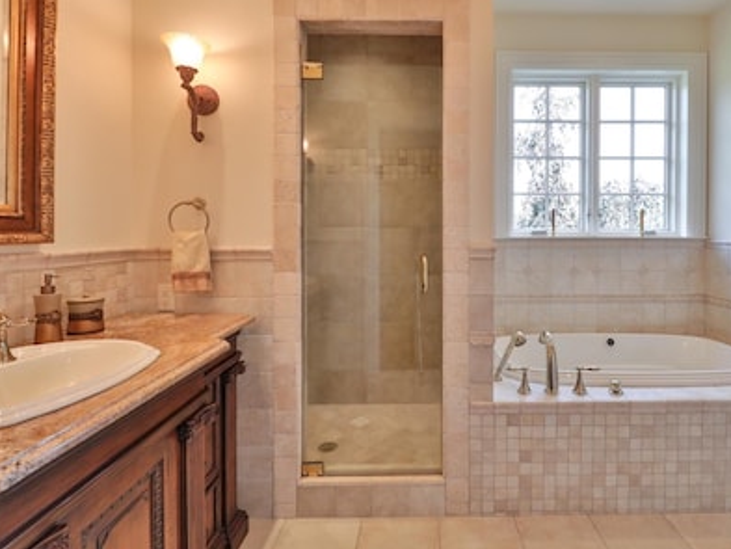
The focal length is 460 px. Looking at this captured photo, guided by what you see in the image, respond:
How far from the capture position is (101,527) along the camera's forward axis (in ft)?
3.66

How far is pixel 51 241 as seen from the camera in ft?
5.52

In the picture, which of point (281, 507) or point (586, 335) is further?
point (586, 335)

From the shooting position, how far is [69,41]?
1.73m

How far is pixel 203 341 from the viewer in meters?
1.55

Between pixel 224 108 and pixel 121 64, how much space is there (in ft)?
1.40

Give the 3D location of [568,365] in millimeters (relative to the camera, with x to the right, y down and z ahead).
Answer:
(1325, 578, 2884)

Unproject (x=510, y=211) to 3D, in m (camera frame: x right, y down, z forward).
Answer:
(1.01, -0.44, 3.03)

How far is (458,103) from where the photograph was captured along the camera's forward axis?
1885mm

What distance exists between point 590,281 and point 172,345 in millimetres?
2552

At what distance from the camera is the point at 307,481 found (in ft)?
7.09

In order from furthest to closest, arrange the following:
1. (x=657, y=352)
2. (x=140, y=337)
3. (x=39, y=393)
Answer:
(x=657, y=352) → (x=140, y=337) → (x=39, y=393)

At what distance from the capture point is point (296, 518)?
2.15 metres

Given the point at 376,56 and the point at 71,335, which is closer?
the point at 71,335

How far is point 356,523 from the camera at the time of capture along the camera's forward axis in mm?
2081

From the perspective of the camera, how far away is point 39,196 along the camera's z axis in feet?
5.34

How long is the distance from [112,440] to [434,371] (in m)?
1.39

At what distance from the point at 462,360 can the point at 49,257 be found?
1.56m

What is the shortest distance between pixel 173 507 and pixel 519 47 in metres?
3.03

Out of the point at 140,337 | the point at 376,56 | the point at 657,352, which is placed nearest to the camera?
the point at 140,337

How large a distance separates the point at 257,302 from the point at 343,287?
1.55 feet

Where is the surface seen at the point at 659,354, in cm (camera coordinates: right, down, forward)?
(194, 52, 285)

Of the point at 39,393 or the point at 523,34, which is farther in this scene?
the point at 523,34
